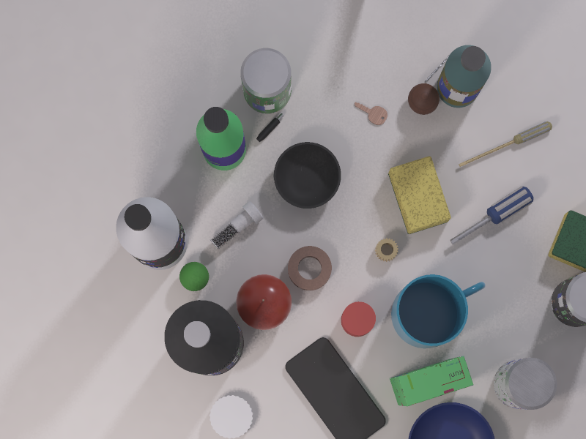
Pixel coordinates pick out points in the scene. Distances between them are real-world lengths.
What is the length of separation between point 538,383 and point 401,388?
0.18 metres

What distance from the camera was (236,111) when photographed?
83.01 inches

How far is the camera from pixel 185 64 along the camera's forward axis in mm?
2116

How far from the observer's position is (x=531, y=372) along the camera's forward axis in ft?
6.38

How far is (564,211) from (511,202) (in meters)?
0.08

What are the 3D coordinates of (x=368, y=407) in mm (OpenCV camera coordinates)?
(101, 251, 2054)

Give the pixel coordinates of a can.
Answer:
(266,80)

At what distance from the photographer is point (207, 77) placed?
211.4cm

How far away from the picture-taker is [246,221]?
2.07 m

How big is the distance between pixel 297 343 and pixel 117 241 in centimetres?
28.1

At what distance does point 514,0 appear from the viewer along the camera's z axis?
6.975 feet

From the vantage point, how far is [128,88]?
6.930 ft

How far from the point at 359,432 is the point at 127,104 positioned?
0.55m

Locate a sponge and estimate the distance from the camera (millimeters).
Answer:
(419, 194), 2054 millimeters

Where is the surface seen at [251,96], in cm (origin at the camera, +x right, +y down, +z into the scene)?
(-5.4, -16.1, 201.6)

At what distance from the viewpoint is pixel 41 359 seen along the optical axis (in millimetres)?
2070
